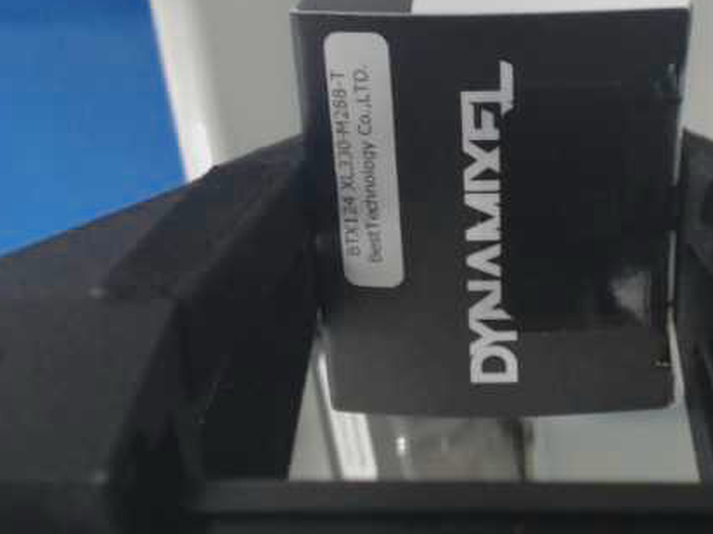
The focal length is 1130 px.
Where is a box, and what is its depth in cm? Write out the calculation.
Pixel: (492, 63)
Edges: (308, 168), (675, 164)
Size in the image = √((675 - 308)² + (168 - 164)²) = 367 px
Actual size ≈ 4.1 cm
Depth = focal length · actual size / size in the image = 1130 · 4.1 / 367 = 12.6 cm
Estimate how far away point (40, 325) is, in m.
0.084
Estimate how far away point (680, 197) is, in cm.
12.6
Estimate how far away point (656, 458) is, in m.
0.305
